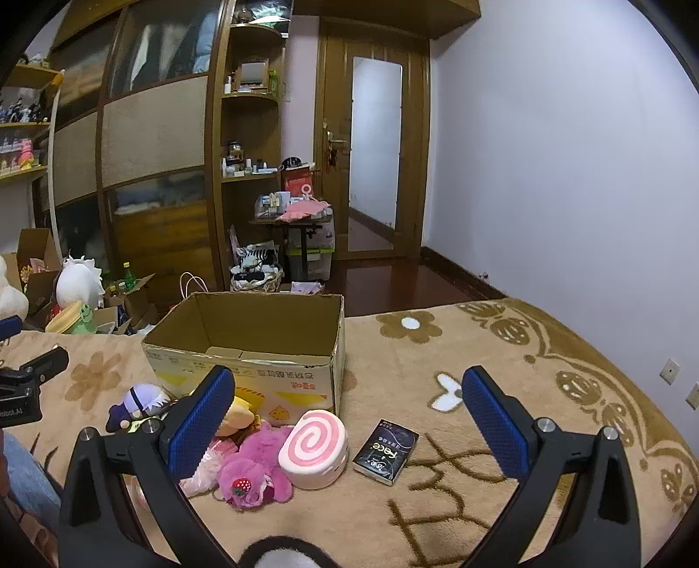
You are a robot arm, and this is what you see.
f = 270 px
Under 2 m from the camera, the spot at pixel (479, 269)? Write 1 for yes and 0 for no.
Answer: 1
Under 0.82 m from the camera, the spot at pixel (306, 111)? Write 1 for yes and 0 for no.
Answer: 0
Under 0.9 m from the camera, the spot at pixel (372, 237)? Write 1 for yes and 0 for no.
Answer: 0
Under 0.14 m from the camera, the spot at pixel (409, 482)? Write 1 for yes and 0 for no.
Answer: 0
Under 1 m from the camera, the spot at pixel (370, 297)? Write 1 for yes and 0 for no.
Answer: 0
